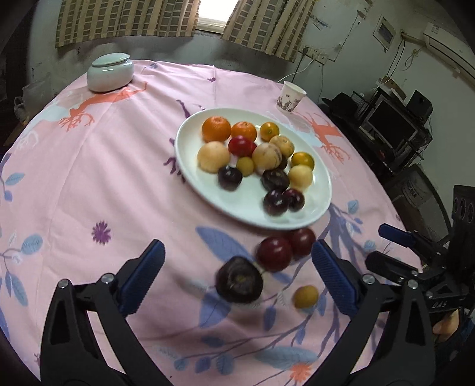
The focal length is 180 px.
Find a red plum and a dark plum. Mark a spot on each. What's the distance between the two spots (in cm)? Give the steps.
Red plum: at (241, 146), depth ~ 24.7 cm
Dark plum: at (239, 279), depth ~ 15.6 cm
Difference in the image plane ~ 14.3 cm
Depth difference = 24.7 - 15.6 = 9.1 cm
Straight-line distance = sqrt(difference in the image plane**2 + depth difference**2) = sqrt(14.3**2 + 9.1**2) = 16.9 cm
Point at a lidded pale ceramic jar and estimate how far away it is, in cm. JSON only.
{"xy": [110, 71], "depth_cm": 29.2}
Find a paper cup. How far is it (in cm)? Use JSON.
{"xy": [291, 96], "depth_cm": 44.6}
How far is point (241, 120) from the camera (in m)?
0.342
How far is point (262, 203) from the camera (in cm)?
24.3
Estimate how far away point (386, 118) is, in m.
1.056
